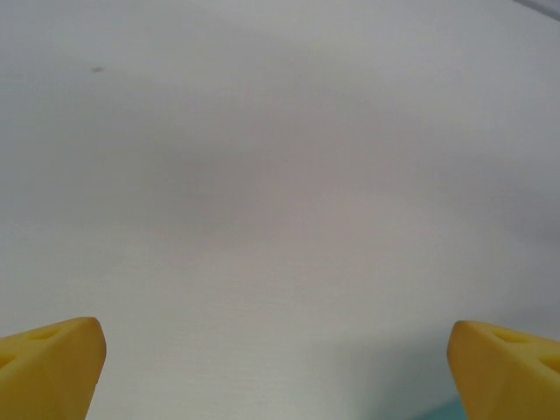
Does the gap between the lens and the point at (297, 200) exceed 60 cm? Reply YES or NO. NO
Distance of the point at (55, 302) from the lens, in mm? Approximately 205 mm
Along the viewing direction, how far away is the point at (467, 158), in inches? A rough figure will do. Approximately 14 in
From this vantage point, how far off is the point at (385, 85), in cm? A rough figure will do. Approximately 34 cm
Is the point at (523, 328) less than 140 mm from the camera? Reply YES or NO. NO
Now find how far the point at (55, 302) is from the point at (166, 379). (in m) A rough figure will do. Approximately 0.08 m
